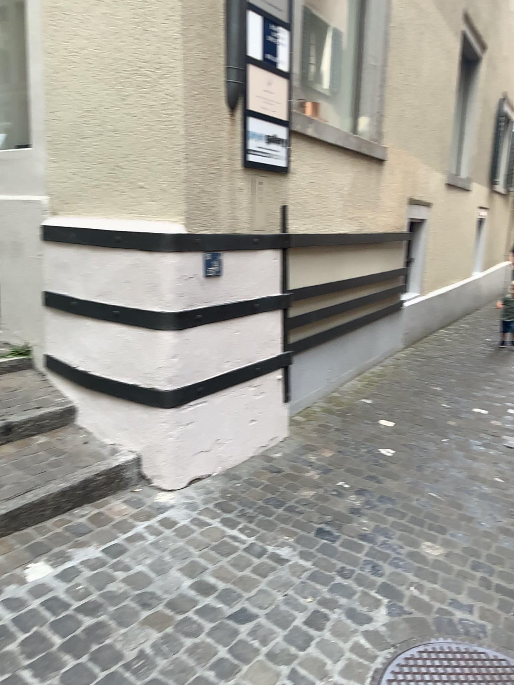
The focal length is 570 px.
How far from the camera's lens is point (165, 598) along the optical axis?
1999 mm

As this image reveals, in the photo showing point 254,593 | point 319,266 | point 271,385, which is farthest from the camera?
point 319,266

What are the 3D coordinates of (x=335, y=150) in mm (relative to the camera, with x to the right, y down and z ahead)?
(579, -1413, 4201)

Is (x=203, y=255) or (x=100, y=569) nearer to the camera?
(x=100, y=569)

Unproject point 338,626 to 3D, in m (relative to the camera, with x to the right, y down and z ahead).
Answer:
(0.28, 0.98, 1.99)

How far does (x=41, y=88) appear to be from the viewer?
10.0 feet

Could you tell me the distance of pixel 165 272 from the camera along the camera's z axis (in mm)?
2554

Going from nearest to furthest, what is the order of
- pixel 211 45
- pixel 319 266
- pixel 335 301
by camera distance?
pixel 211 45 < pixel 319 266 < pixel 335 301

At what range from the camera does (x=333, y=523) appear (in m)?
2.61

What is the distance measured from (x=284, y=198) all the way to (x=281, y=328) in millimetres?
776

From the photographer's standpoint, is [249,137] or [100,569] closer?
[100,569]

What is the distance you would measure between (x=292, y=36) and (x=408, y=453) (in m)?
2.52

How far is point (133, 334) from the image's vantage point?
265 centimetres

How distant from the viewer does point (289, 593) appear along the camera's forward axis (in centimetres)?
211

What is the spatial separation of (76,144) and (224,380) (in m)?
1.44

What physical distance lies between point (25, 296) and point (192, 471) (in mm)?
1506

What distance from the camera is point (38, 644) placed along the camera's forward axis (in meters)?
1.74

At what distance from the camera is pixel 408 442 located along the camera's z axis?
3709mm

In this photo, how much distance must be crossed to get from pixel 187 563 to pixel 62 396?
1244mm

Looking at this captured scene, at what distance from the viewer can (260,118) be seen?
2.98m

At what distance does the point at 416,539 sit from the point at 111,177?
87.7 inches

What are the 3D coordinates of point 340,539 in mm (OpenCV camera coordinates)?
(363, 850, 2485)
